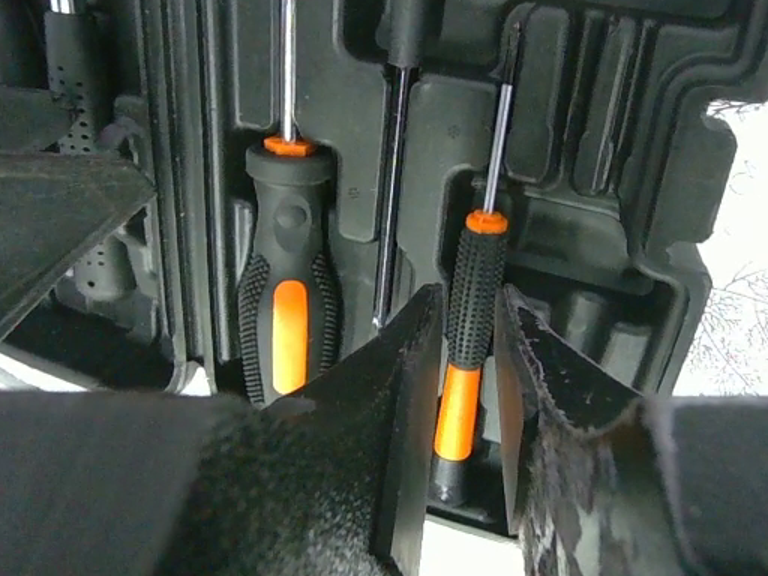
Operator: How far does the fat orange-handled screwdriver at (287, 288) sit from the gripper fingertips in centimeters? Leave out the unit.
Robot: 6.1
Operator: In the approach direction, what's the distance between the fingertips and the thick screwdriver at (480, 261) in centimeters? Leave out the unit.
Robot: 1.3
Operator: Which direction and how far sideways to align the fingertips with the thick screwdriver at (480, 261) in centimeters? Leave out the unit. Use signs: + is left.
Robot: -0.3
